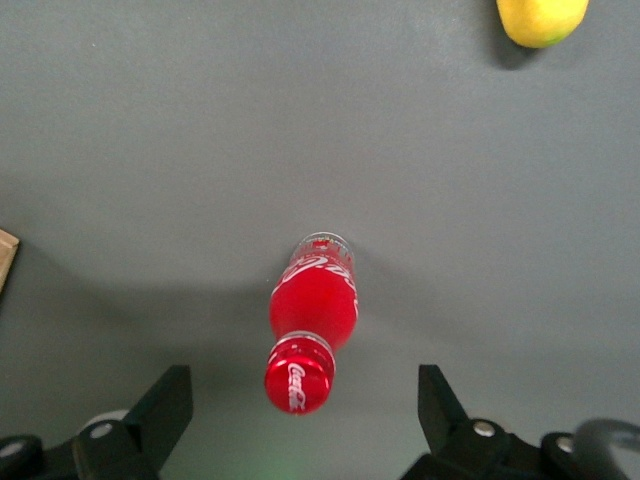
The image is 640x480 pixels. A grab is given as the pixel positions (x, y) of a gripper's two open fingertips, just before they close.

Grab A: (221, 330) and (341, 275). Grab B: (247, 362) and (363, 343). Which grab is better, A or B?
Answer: B

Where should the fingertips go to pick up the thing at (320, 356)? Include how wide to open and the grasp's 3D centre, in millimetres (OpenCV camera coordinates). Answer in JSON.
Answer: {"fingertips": [[241, 333], [367, 341]], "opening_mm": 57, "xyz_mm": [-9, 44, 175]}

